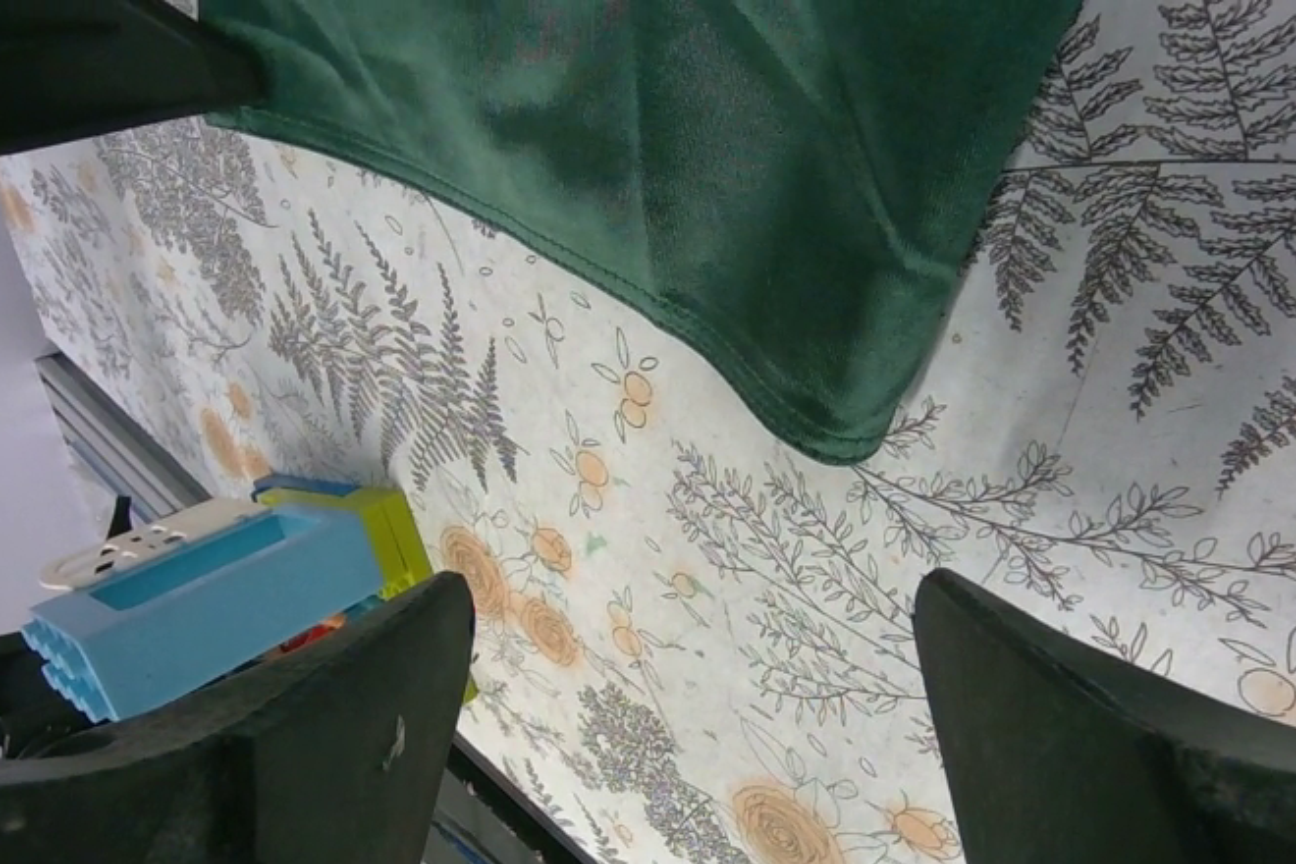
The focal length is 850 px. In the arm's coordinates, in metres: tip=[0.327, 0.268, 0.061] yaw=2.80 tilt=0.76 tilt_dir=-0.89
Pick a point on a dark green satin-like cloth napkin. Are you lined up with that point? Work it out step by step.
Dark green satin-like cloth napkin: pixel (739, 152)
Spot straight below the gripper: (854, 469)
Gap right in the image ≈ -0.031 m
Gap up in the image ≈ 0.063 m
Image right, in the arm's axes = (cos(yaw), sin(yaw)) = (cos(2.80), sin(2.80)) = (-0.942, 0.335)
Image up, in the arm's axes = (-sin(yaw), cos(yaw)) = (-0.335, -0.942)
Move = gap right · image right + gap up · image up = -0.031 · (-0.942, 0.335) + 0.063 · (-0.335, -0.942) = (0.008, -0.070) m
New position = tip + move = (0.327, 0.268) + (0.008, -0.070) = (0.335, 0.198) m
Distance to move = √(0.008² + (-0.070)²) = 0.070 m
Lined up (within 0.02 m)? 0.070 ≥ 0.02, so no
